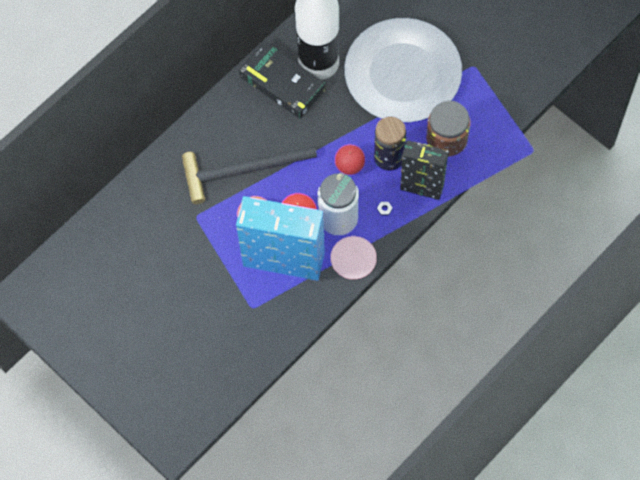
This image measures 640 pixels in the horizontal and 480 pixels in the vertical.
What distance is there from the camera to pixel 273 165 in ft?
11.35

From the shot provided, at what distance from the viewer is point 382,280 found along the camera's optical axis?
4.22 meters

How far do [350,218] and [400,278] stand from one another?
89.6 cm

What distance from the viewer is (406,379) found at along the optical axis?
13.506 feet

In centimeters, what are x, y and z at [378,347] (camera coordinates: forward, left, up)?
(415.0, -14.8, -27.2)

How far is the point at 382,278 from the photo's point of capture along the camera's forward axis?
166.15 inches

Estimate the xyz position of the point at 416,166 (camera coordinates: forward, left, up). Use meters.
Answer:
(3.319, -0.195, 0.149)

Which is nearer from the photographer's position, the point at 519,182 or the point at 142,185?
the point at 142,185

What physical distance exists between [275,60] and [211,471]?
1094mm

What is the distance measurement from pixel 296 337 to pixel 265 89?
55.6 centimetres

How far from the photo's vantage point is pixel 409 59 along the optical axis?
356.4 cm

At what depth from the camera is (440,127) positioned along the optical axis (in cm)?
339.3

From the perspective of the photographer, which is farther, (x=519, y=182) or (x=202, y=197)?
(x=519, y=182)

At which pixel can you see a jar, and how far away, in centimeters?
(389, 143), 334.4 centimeters

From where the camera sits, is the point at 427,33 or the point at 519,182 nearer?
the point at 427,33

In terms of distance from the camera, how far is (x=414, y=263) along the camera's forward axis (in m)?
4.23

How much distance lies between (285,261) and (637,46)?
1094 millimetres

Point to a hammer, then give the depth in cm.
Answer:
(237, 168), 345.0 cm

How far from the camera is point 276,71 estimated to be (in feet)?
11.56
